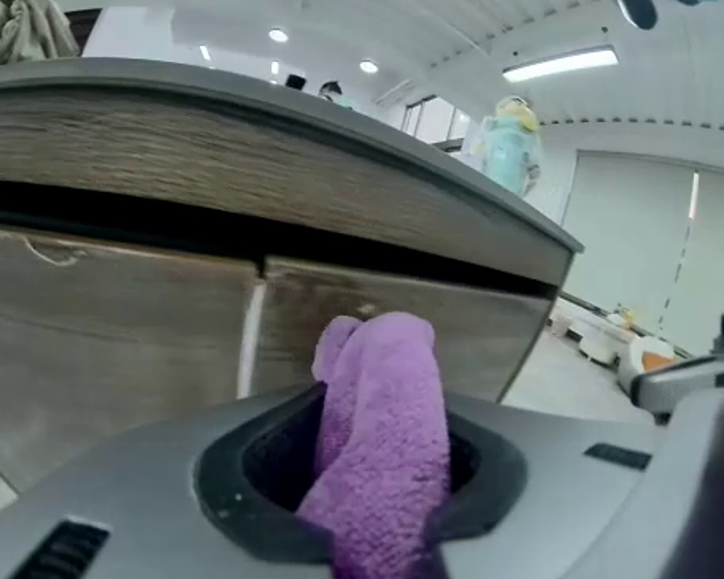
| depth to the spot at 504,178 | 12.4 inches |
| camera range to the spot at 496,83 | 87.3 inches |
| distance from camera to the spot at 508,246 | 8.0 inches |
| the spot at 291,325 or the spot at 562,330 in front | the spot at 291,325 |
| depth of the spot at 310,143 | 4.2 inches |
